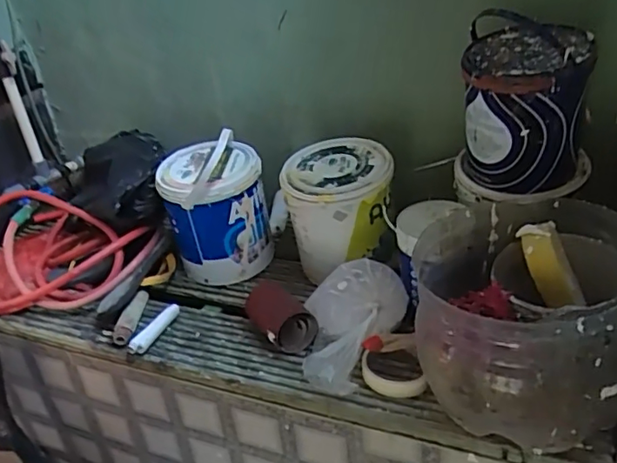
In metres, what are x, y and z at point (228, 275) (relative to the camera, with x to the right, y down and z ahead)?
(-0.138, 0.076, 0.965)

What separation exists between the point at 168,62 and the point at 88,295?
0.451m

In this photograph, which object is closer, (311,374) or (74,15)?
(311,374)

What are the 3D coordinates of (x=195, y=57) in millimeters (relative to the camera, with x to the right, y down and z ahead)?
(-204, -312, 1008)

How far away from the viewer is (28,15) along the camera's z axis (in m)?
1.102

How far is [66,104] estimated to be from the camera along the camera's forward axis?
3.826ft

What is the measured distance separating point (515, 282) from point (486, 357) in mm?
161

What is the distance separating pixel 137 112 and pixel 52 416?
602mm

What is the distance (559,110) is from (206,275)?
1.963 ft

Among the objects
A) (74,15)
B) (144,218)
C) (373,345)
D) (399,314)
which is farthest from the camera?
(74,15)

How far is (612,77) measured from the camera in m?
0.779

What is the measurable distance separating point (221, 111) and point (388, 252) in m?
0.418

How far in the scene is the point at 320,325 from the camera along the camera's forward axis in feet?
2.615

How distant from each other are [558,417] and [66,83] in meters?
1.066

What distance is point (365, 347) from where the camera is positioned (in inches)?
28.46

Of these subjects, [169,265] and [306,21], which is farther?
[169,265]

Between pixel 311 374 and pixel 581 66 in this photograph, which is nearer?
pixel 581 66

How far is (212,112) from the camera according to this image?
3.452 feet

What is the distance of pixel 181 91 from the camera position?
1.065 m

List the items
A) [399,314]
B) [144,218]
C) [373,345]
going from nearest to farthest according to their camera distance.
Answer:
1. [373,345]
2. [399,314]
3. [144,218]

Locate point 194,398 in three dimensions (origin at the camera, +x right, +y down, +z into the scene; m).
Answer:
(-0.166, 0.242, 0.815)

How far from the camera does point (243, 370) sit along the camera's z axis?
78.9 cm

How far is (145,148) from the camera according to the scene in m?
1.046
